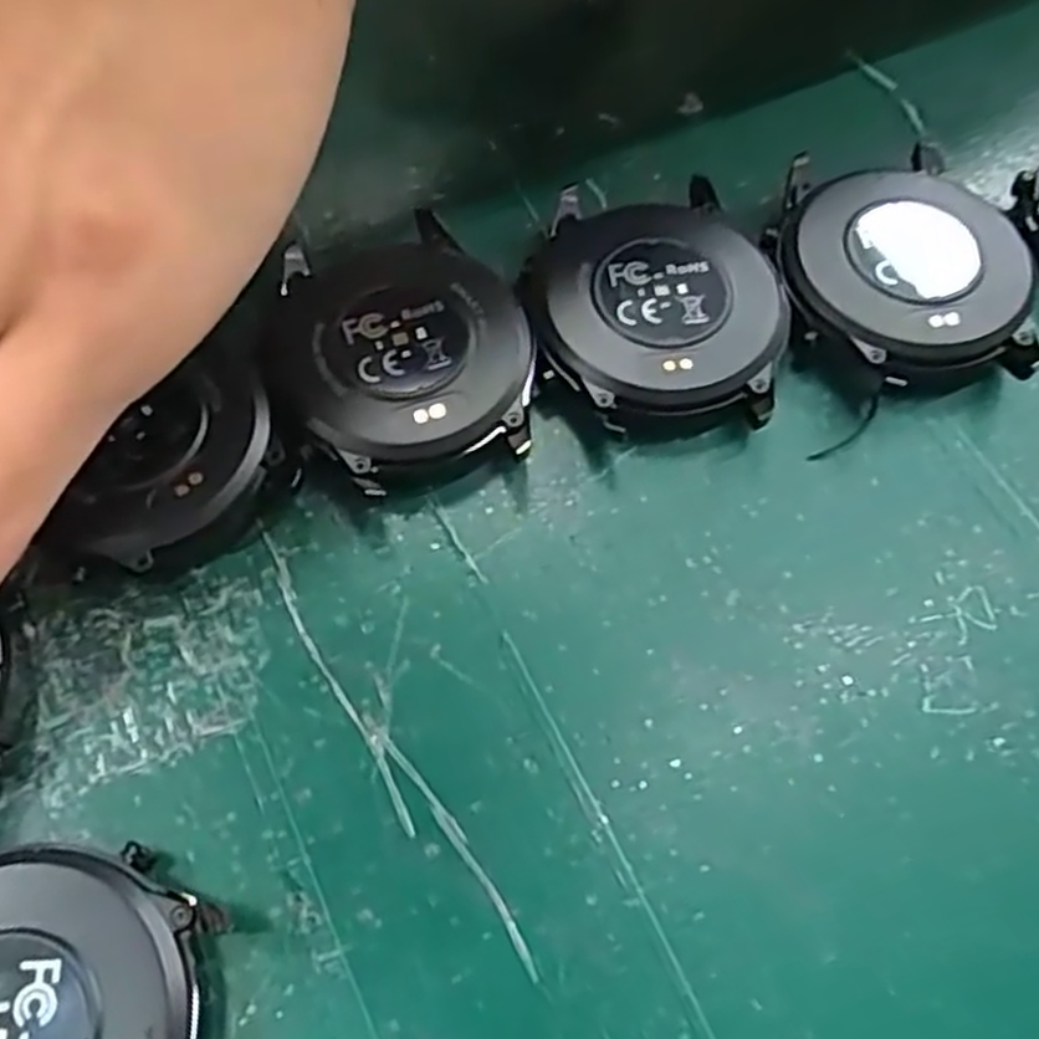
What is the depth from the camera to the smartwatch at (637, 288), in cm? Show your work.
Edge pixels: (524, 305), (790, 305)
Physical span parallel to the image plane ≈ 4.8 cm
Span in the image = 790 - 524 = 266 px
Focal length ≈ 930 px
Distance = focal length × physical span / span in the image = 930 × 4.8 / 266 = 16.8 cm
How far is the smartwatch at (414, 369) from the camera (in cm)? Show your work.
Edge pixels: (416, 211), (414, 487)
Physical span parallel to the image plane ≈ 4.8 cm
Span in the image = √((416 - 414)² + (487 - 211)²) = 276 px
Distance = focal length × physical span / span in the image = 930 × 4.8 / 276 = 16.2 cm
